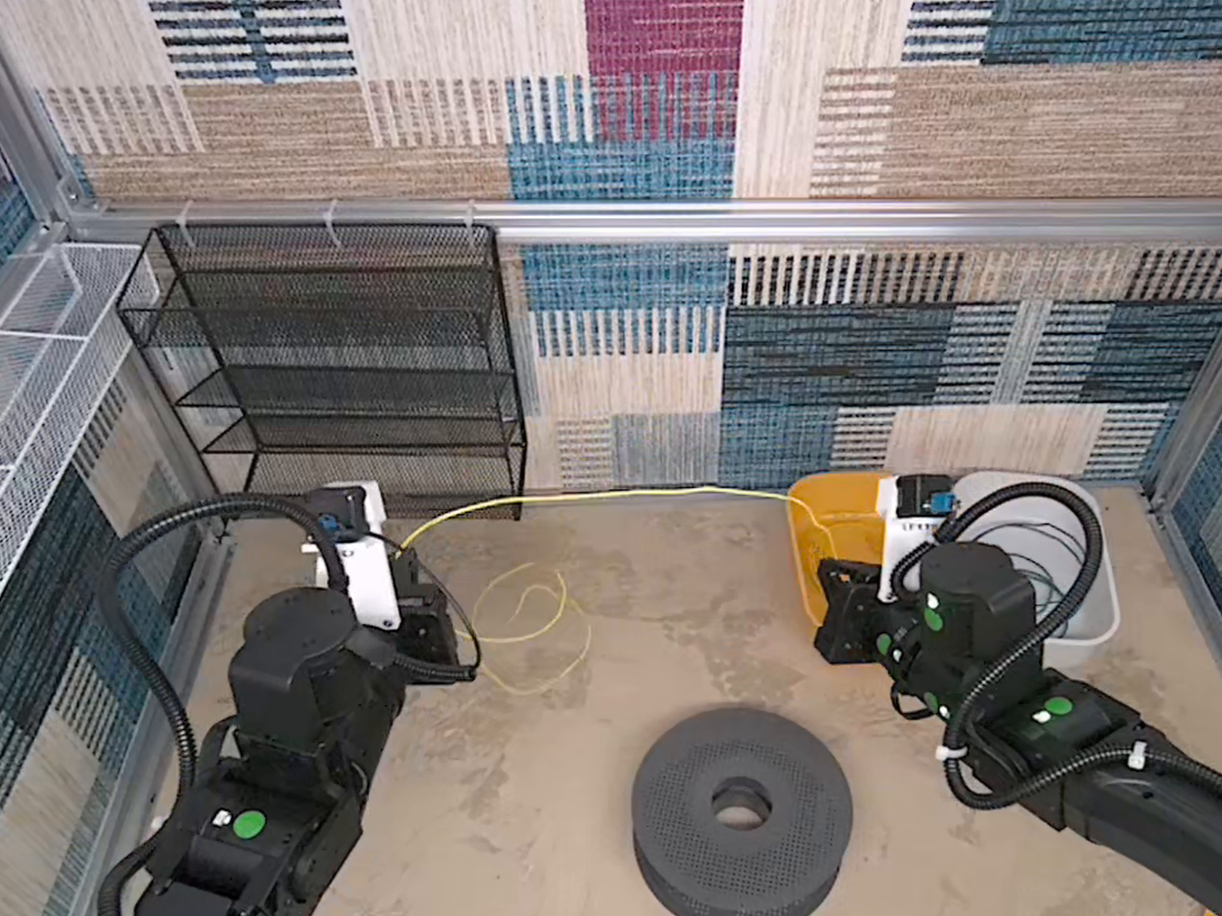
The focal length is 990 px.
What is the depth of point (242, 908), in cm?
47.3
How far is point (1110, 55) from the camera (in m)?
0.886
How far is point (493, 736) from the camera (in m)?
1.014
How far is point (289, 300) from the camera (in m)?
1.052
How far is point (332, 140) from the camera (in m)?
0.922
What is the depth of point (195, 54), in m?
0.854
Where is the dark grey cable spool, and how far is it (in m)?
(707, 877), 0.851 m
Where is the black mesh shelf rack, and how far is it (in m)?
(317, 372), 1.123 m
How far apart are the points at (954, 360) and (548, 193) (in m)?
0.502
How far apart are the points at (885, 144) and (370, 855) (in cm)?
83.1
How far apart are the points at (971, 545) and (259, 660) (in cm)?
42.9
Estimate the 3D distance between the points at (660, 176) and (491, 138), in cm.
16.3
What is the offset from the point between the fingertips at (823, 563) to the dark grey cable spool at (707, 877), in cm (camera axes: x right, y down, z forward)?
-9.4, 26.8, 3.2
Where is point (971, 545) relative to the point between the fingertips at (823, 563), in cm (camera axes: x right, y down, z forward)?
6.3, -0.6, -18.3
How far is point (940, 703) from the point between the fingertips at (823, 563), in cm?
19.6
